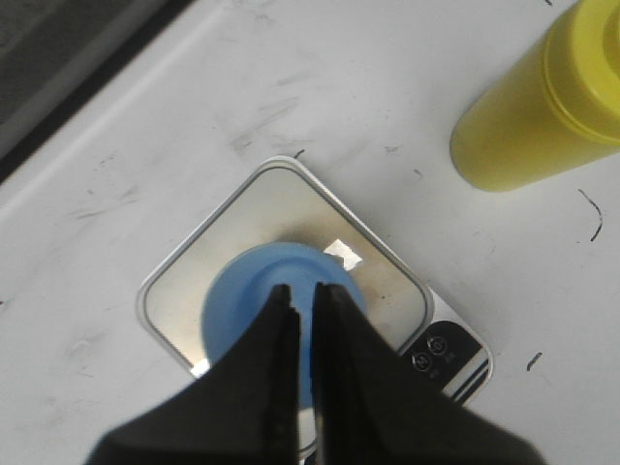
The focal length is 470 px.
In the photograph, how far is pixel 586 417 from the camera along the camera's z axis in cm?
31.1

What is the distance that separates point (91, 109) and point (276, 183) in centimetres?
15.3

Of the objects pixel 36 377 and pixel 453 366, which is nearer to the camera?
pixel 453 366

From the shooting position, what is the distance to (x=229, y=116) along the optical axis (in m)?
0.337

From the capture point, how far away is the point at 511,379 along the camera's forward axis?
0.315m

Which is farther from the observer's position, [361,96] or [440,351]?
[361,96]

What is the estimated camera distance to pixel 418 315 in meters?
0.287

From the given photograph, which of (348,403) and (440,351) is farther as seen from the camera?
(440,351)

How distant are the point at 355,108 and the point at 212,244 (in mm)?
137

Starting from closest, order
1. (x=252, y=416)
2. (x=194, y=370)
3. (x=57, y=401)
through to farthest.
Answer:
(x=252, y=416) < (x=194, y=370) < (x=57, y=401)

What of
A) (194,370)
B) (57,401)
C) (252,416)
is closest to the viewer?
(252,416)

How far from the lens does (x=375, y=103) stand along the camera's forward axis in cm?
33.5

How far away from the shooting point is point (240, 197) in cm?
29.4

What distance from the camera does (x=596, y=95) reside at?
0.166m

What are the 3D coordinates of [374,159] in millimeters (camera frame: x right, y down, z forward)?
(44, -36, 331)

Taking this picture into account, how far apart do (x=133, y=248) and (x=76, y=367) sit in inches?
3.47

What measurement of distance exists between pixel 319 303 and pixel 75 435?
28.4 centimetres

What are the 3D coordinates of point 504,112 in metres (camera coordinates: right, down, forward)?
(0.092, -0.047, 0.227)

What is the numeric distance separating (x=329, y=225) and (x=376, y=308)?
0.058m

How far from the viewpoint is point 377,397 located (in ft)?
0.233

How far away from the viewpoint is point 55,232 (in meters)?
0.333

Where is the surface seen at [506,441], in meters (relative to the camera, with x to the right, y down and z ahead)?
(0.025, 0.029, 0.060)

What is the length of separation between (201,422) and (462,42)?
1.092 ft
